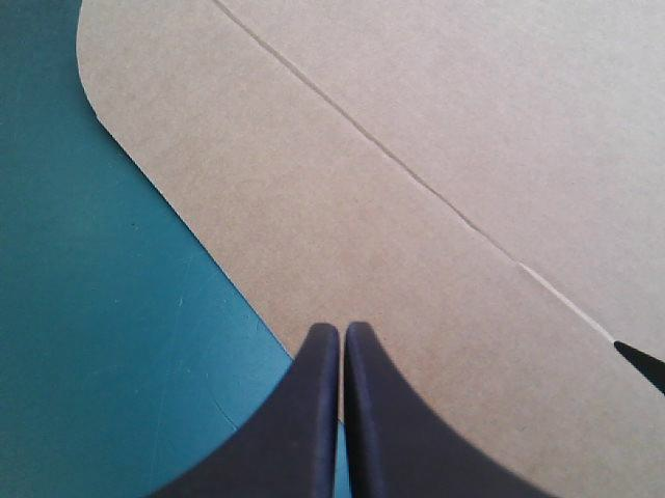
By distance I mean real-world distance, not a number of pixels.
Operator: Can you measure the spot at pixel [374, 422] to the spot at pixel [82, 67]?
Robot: Roughly 0.32 metres in a straight line.
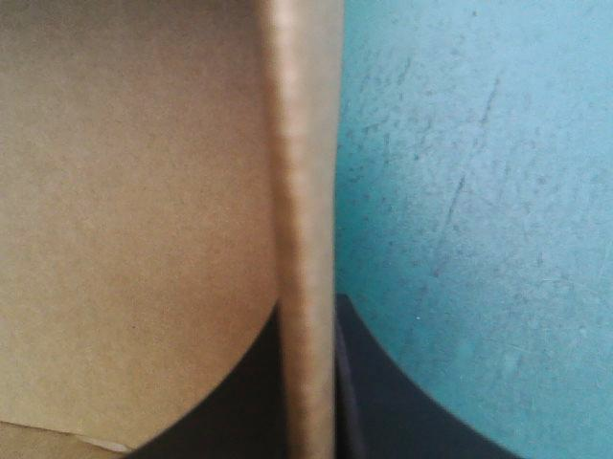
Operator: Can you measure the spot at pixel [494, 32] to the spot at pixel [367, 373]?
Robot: Roughly 0.22 metres in a straight line.
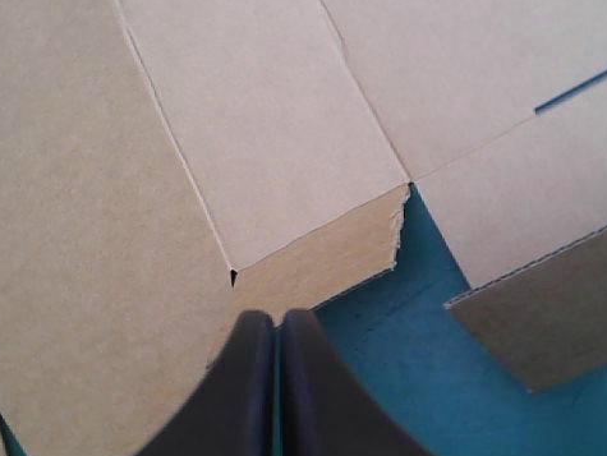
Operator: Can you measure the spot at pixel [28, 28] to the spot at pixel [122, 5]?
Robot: Roughly 0.07 metres in a straight line.
